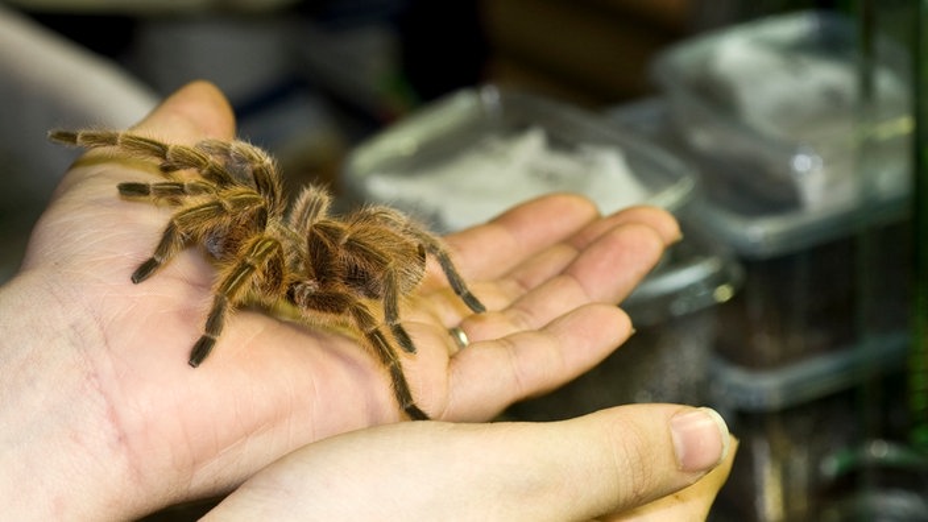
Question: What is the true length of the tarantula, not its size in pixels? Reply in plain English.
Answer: 5.3 in, roughly.

